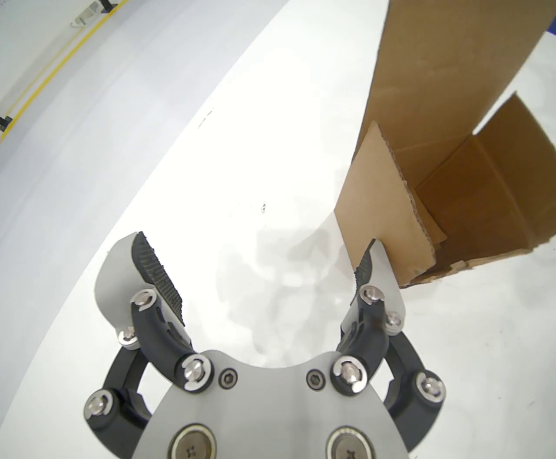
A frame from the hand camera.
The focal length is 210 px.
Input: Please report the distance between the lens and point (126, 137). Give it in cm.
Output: In this image, the depth of point (126, 137) is roughly 119.0 cm.
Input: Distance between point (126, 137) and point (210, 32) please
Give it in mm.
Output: The distance from point (126, 137) to point (210, 32) is 951 mm.
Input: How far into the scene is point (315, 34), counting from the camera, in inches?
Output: Point (315, 34) has a depth from the camera of 10.7 in.
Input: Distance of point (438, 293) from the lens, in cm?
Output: From where the picture was taken, point (438, 293) is about 17.2 cm away.
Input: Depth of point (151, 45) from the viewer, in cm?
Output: The distance from the camera to point (151, 45) is 142.4 cm.
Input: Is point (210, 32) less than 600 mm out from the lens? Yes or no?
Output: No
